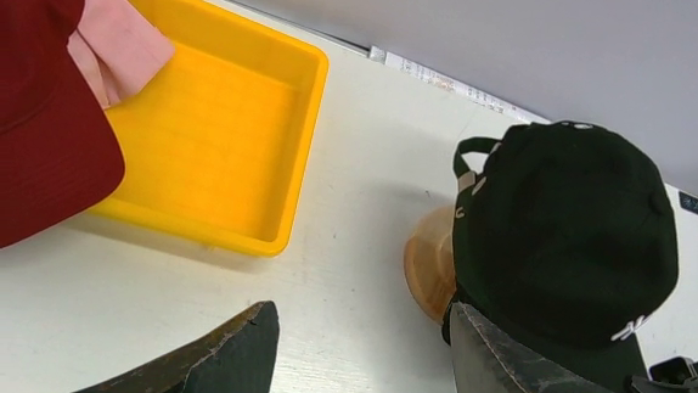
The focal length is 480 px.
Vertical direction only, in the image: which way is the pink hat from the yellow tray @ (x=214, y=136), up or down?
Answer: up
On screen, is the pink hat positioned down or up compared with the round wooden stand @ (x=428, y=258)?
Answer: up
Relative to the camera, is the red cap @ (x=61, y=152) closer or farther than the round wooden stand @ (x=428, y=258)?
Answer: closer
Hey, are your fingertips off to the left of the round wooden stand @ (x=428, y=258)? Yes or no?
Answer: yes
